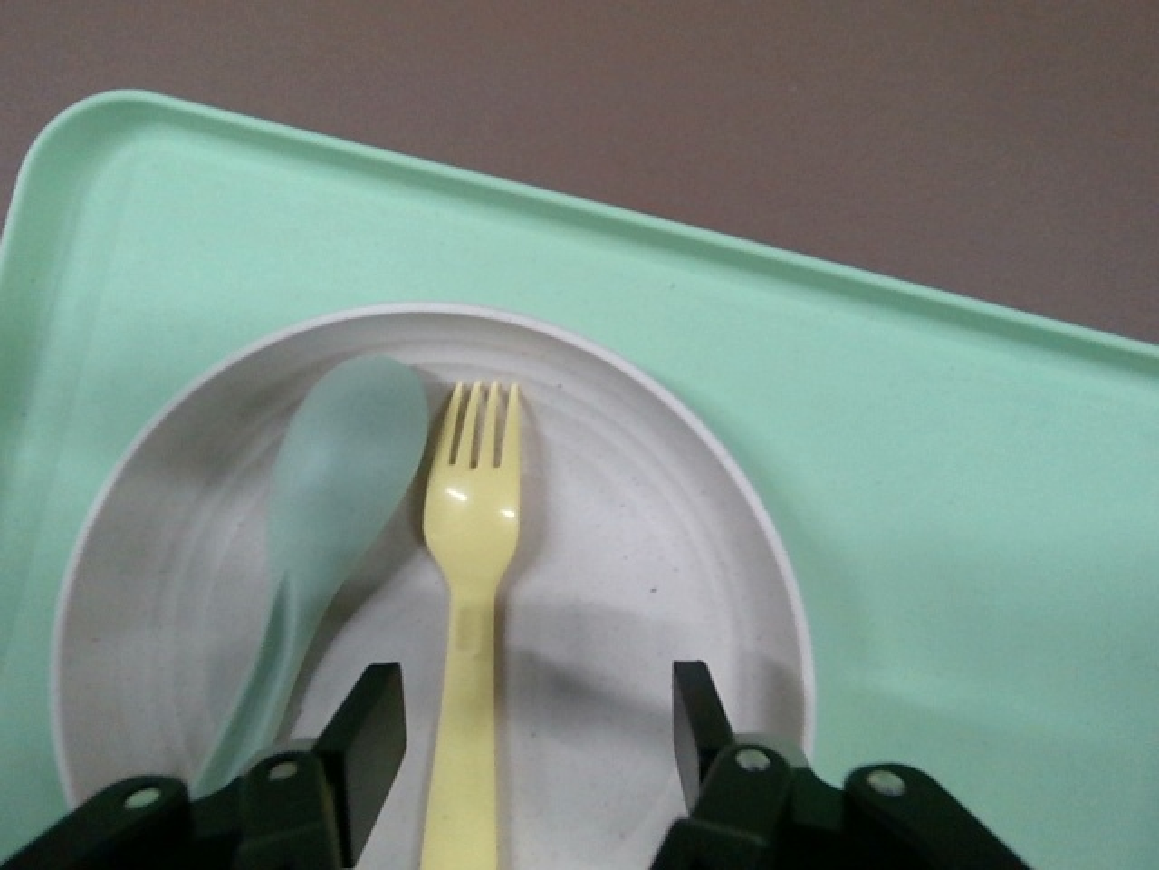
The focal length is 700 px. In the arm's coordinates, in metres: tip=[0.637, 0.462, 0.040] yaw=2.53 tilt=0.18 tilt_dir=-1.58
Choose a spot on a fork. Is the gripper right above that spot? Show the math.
Fork: at (469, 599)
Spot straight below the gripper: (557, 652)
Gap right in the picture ≈ -0.023 m
Gap up in the picture ≈ 0.017 m
Picture right, in the arm's axes = (cos(yaw), sin(yaw)) = (cos(2.53), sin(2.53)) = (-0.819, 0.574)
Picture up, in the arm's axes = (-sin(yaw), cos(yaw)) = (-0.574, -0.819)
Move = gap right × picture right + gap up × picture up = -0.023 × (-0.819, 0.574) + 0.017 × (-0.574, -0.819) = (0.009, -0.027) m
New position = tip + move = (0.637, 0.462) + (0.009, -0.027) = (0.646, 0.435) m
Length of the move = √(0.009² + (-0.027)²) = 0.028 m
Lined up (within 0.02 m)? 0.028 ≥ 0.02, so no
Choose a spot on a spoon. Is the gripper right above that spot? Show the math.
Spoon: at (326, 528)
Spot straight below the gripper: (557, 652)
Gap right in the picture ≈ -0.056 m
Gap up in the picture ≈ 0.038 m
Picture right, in the arm's axes = (cos(yaw), sin(yaw)) = (cos(2.53), sin(2.53)) = (-0.819, 0.574)
Picture up, in the arm's axes = (-sin(yaw), cos(yaw)) = (-0.574, -0.819)
Move = gap right × picture right + gap up × picture up = -0.056 × (-0.819, 0.574) + 0.038 × (-0.574, -0.819) = (0.024, -0.063) m
New position = tip + move = (0.637, 0.462) + (0.024, -0.063) = (0.661, 0.399) m
Length of the move = √(0.024² + (-0.063)²) = 0.067 m
Lined up (within 0.02 m)? 0.067 ≥ 0.02, so no
